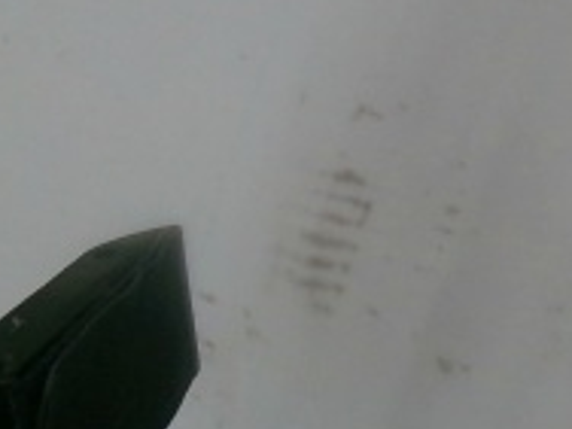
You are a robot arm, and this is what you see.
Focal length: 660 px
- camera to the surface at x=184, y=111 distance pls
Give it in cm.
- approx. 36.1 cm
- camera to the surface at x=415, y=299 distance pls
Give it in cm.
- approx. 31.3 cm
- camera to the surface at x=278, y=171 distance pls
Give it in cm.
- approx. 34.1 cm
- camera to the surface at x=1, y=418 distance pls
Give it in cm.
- approx. 6.6 cm
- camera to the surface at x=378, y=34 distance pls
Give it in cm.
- approx. 32.9 cm
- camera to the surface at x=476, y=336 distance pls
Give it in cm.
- approx. 30.2 cm
